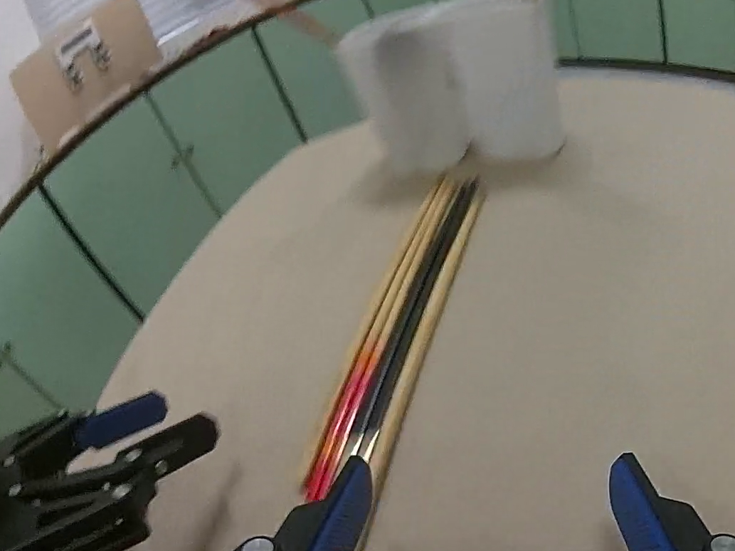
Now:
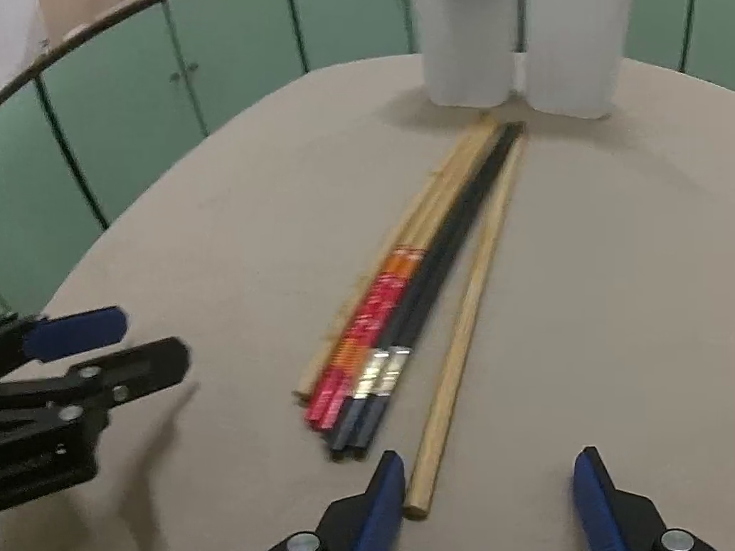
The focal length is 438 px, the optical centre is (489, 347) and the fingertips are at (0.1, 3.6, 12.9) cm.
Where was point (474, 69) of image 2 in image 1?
[424, 135]
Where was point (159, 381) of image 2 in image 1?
[192, 453]
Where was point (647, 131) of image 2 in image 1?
[600, 159]
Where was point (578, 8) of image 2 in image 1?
[501, 58]
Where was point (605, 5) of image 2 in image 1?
[524, 49]
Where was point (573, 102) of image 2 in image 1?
[523, 146]
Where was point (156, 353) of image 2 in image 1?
[188, 429]
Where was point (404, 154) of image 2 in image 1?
[375, 233]
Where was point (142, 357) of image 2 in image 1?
[176, 434]
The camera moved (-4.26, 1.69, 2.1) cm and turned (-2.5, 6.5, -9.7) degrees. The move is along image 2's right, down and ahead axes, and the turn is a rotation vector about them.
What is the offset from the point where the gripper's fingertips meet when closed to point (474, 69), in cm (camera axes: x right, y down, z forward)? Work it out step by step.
Same point in image 1: (424, 135)
Lens distortion: large, but it mostly cancels out here
With the camera's turn undone = (424, 135) rotated by (2.5, -6.5, 9.7) degrees = (411, 94)
Shift in x = 411 − 474 = -63 px
Pixels from centre = 411 − 489 = -78 px
Depth = (focal length × move right − pixels from centre × move ahead) / shift = (438 × (-4.26) − (-78) × 2.1) / (-63) = (-1865.88 − (-163.8)) / (-63) = -1702.08 / (-63) = 27.0 cm
Right of the camera ≈ -1.1 cm
Down from the camera ≈ -20.0 cm
From the fingertips = (right, down, depth) − fingertips = (-1.1, -20.0, 27.0) − (0.1, 3.6, 12.9) = (-1.2, -23.6, 14.1) cm
Between the fingers? no
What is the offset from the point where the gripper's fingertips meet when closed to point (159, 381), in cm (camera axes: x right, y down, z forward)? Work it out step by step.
Same point in image 1: (192, 453)
Lens distortion: too large to triangulate
Estimated depth ≈ 12.5 cm
Right of the camera ≈ -12.0 cm
Down from the camera ≈ 1.3 cm
From the fingertips = (right, down, depth) − fingertips = (-12.0, 1.3, 12.5) − (0.1, 3.6, 12.9) = (-12.1, -2.3, -0.4) cm
Between the fingers? no
